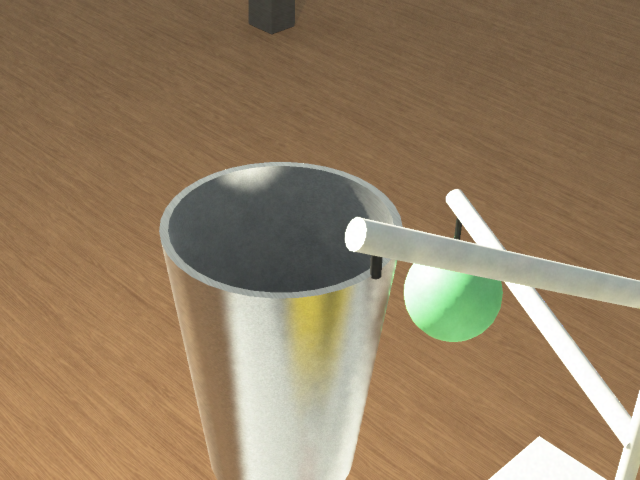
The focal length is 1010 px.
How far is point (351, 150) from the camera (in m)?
2.752
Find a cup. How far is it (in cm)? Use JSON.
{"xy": [281, 345], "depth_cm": 32.8}
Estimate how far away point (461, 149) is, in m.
2.770
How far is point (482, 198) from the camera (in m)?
2.566
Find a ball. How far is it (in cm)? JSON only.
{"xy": [451, 302], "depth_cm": 55.7}
